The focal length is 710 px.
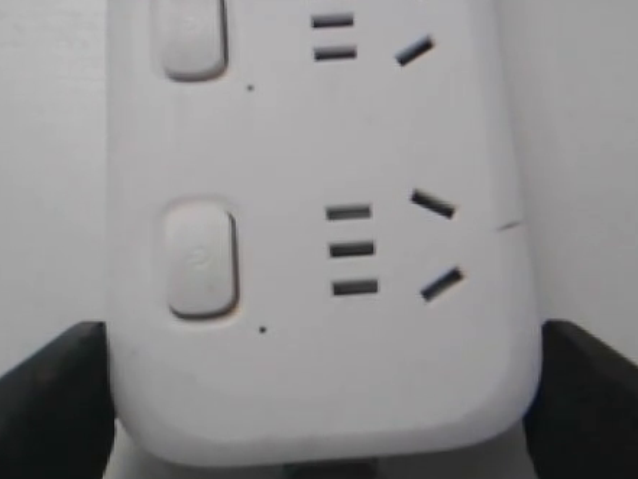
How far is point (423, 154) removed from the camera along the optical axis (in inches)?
4.66

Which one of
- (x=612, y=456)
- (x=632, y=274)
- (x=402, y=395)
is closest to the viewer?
(x=612, y=456)

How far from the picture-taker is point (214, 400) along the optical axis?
0.356 feet

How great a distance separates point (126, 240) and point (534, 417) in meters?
0.07

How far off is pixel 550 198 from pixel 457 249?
43 millimetres

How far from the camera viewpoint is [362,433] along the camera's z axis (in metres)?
0.11

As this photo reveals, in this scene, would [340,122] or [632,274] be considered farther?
[632,274]

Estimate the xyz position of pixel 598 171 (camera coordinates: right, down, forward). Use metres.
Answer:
(0.058, -0.014, 0.149)

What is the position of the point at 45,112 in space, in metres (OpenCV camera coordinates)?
(-0.058, -0.027, 0.152)

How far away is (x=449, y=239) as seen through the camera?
115mm

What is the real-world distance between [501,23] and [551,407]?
0.10 meters

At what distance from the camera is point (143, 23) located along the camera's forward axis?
0.12 metres

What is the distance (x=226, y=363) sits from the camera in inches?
4.33

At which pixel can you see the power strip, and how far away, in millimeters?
[323, 159], 118 millimeters

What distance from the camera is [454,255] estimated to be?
0.11 m

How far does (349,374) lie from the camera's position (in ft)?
0.36

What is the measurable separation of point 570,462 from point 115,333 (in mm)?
69

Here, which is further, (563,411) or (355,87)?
(355,87)
